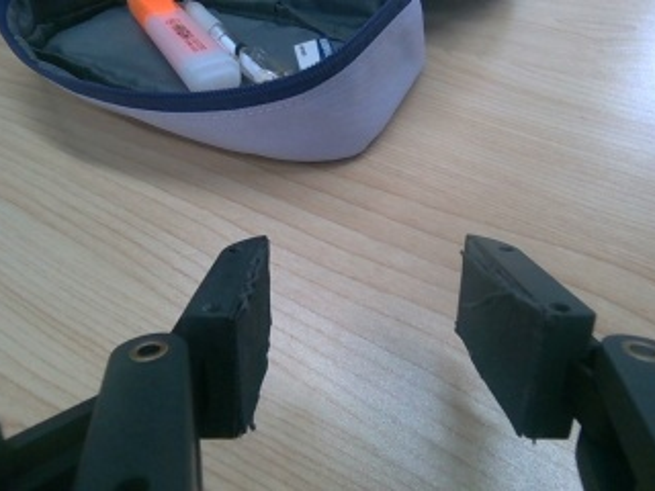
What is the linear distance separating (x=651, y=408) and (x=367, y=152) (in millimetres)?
144

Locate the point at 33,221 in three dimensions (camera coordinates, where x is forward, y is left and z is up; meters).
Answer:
(0.181, 0.120, 0.010)

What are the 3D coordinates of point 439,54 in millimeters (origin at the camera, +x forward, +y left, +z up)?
(223, -56, 96)

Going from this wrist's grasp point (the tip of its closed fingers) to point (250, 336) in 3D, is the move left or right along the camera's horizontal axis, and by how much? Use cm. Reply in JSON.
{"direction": "left", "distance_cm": 2.2}

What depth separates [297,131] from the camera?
0.538 feet

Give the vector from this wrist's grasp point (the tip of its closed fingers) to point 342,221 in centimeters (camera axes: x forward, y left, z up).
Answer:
(4.9, 0.4, 1.5)

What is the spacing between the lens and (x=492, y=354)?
84 mm

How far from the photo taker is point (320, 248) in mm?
155

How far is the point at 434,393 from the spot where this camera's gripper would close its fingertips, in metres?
0.040

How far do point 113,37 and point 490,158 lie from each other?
220 mm

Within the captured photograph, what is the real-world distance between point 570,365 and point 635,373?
0.034ft

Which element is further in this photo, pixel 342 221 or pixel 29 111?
pixel 29 111

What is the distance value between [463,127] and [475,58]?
0.180ft

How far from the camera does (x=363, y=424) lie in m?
0.117

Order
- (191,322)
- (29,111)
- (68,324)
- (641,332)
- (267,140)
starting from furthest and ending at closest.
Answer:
(29,111) > (267,140) > (68,324) > (641,332) > (191,322)

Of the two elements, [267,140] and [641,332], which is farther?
[267,140]

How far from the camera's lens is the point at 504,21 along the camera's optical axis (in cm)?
23.5

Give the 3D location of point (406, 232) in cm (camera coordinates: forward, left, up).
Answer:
(15.5, -2.7, 0.5)

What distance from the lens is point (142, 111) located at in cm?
17.5

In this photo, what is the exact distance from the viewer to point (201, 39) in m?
0.217

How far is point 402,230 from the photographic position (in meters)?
0.156

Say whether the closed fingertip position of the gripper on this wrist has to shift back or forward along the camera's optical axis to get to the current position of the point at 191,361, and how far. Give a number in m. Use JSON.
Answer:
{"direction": "back", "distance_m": 0.042}

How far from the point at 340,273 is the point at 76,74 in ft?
0.569

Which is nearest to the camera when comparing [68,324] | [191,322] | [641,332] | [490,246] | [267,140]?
[191,322]

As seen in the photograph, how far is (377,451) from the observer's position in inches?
4.45

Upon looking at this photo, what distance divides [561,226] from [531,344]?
0.093 meters

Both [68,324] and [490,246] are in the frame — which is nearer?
[490,246]
